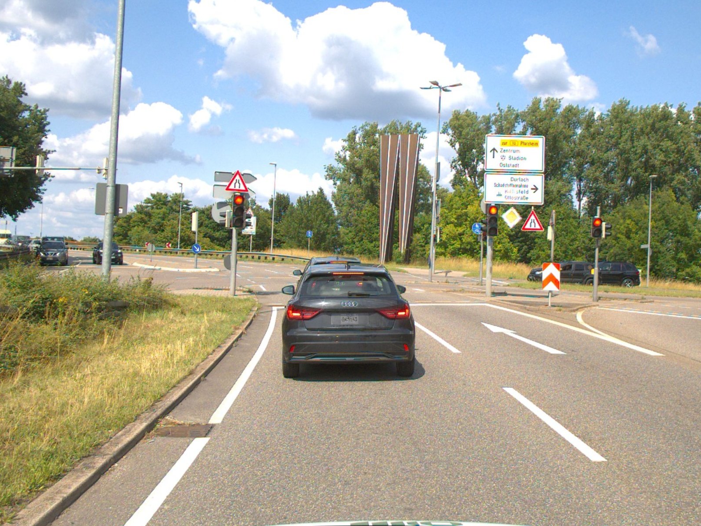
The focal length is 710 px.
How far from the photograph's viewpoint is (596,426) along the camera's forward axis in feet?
21.1

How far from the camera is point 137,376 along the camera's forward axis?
8037 mm

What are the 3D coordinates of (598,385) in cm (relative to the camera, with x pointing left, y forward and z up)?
(-304, 863, -144)

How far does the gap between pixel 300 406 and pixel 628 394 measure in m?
3.78

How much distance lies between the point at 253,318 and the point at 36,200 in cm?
5067

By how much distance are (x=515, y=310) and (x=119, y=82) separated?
11.6 m

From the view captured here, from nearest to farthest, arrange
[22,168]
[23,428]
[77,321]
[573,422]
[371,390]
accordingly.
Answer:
[23,428] < [573,422] < [371,390] < [77,321] < [22,168]

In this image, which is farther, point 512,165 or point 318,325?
point 512,165

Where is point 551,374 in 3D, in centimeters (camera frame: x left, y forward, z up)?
(-271, 946, -142)

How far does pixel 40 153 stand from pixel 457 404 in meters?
46.1

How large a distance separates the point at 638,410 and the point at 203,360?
5.65 meters

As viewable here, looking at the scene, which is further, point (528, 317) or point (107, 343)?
point (528, 317)

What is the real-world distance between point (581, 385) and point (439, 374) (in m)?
1.80

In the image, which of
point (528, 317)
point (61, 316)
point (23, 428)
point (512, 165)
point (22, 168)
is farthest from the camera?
point (22, 168)

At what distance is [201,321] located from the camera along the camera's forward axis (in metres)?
14.3

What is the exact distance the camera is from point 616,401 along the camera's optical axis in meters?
7.75

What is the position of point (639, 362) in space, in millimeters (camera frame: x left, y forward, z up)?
(-4441, 10749, -1454)

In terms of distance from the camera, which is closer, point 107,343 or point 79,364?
point 79,364

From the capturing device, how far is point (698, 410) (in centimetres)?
724

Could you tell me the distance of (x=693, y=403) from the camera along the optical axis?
7650mm

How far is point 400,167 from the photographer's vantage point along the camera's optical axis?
2659 inches

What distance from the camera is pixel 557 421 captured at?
6625 millimetres

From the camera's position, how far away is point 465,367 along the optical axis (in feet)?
32.2
